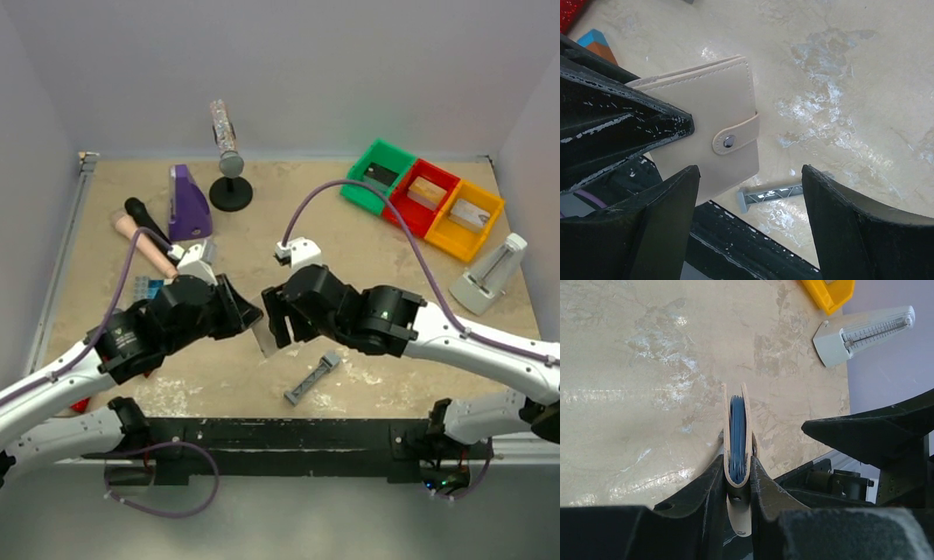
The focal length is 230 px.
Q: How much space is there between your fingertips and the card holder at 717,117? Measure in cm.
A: 4.1 cm
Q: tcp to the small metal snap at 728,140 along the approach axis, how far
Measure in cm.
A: 2.2 cm
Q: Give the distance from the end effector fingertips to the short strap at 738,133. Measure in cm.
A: 3.0 cm
